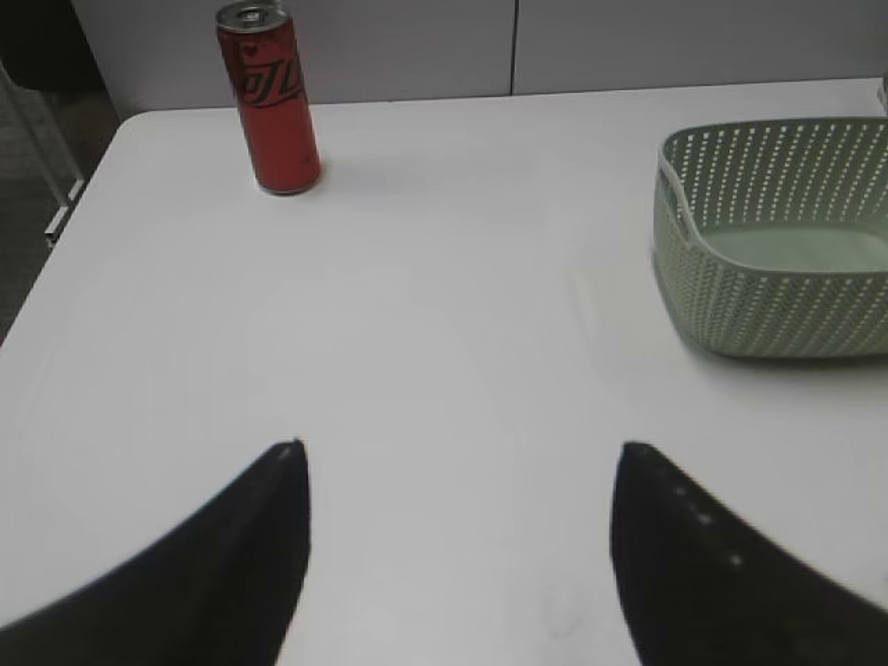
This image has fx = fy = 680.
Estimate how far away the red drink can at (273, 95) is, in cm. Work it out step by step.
Real size ~ 5.1 cm
Endpoints: (238, 104), (304, 88)
Size in pixels = sqrt((304 - 238)**2 + (104 - 88)**2) = 68 px
Depth = focal length * real size / size in pixels = 680 * 5.1 / 68 = 51.0 cm
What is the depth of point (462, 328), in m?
0.477
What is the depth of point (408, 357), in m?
0.457
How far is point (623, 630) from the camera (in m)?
0.336
